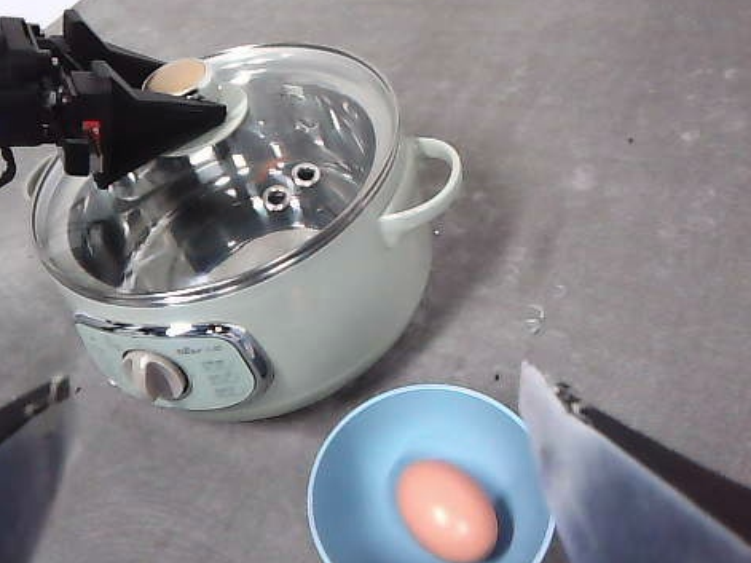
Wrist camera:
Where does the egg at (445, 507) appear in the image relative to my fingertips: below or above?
below
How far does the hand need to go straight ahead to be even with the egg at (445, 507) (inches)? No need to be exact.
7
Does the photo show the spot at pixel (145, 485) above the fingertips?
no
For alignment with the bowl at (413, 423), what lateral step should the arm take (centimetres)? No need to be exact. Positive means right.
6
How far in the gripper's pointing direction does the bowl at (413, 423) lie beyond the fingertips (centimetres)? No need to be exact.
22
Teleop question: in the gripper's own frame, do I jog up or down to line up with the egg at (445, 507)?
down
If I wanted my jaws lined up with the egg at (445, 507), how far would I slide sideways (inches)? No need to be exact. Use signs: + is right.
3
